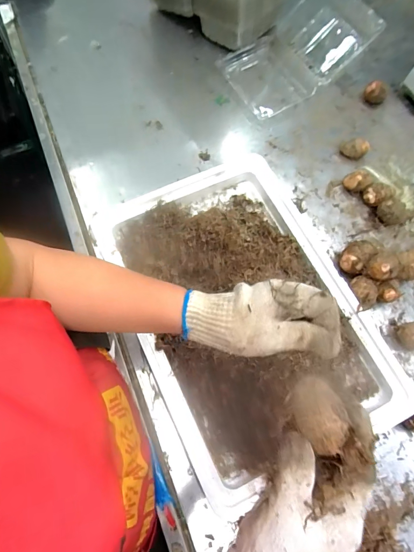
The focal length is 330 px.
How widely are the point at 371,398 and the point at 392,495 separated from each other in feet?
0.40

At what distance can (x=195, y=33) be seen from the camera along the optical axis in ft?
2.31

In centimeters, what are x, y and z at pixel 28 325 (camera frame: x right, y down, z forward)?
(-12.5, 3.5, 22.7)

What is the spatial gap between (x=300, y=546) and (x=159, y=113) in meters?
0.65

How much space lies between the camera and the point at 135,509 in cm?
32.9

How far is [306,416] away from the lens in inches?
9.98

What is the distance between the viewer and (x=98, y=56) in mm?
666

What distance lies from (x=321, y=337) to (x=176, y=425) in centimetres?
23.6

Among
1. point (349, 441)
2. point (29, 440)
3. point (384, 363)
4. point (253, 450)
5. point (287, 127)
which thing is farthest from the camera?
point (287, 127)

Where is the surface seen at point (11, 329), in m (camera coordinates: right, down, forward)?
(-0.127, 0.035, 0.210)

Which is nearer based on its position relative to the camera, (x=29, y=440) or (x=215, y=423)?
(x=29, y=440)

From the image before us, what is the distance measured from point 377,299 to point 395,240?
0.402ft

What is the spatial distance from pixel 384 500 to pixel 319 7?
86.7 cm

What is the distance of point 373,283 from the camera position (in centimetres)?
48.5

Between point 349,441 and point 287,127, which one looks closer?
point 349,441

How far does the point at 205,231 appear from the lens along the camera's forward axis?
469 mm

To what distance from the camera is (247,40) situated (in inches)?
26.38

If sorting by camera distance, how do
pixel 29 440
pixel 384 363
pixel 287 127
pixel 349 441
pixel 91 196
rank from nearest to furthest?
pixel 29 440
pixel 349 441
pixel 384 363
pixel 91 196
pixel 287 127

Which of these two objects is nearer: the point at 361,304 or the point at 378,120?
the point at 361,304

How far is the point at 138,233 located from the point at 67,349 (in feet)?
0.88

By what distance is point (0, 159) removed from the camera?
79.5 cm

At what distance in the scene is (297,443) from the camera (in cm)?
25.3

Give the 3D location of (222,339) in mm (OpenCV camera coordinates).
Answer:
(13, 56, 294)
